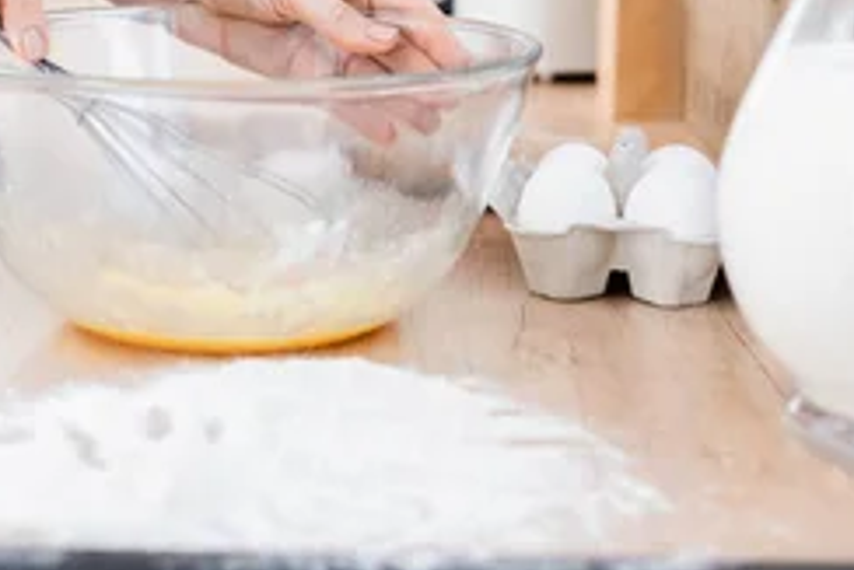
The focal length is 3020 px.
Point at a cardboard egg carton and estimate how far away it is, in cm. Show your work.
Position in the image: (607, 239)
Opposite edges: (495, 190), (712, 288)
Size in the image = √((712 − 495)² + (288 − 190)²) = 238 px
Actual size ≈ 10.8 cm
Depth = focal length × actual size / size in the image = 3020 × 10.8 / 238 = 137.0 cm
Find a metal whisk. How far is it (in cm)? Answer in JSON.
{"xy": [183, 166], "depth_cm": 132.7}
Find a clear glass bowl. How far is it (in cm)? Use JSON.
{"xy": [225, 180], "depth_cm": 132.9}
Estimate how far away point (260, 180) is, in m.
1.33
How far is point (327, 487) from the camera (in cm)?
112.2
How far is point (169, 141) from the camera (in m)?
1.32
